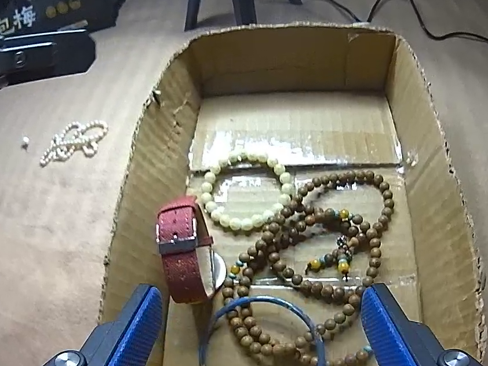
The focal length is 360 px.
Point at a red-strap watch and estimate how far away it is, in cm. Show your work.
Location: (183, 240)
Opposite edges: (174, 200), (200, 302)
Span in pixels = √((200 − 174)² + (302 − 200)²) = 105 px
Real span ≈ 5.4 cm
Distance = focal length × real span ÷ span in pixels = 360 × 5.4 ÷ 105 = 18.5 cm
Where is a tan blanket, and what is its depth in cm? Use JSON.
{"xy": [19, 297], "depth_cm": 22.9}
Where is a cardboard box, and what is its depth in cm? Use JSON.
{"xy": [328, 97], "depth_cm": 27.7}
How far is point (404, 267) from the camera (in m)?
0.205
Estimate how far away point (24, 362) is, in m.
0.203
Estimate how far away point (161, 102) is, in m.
0.231
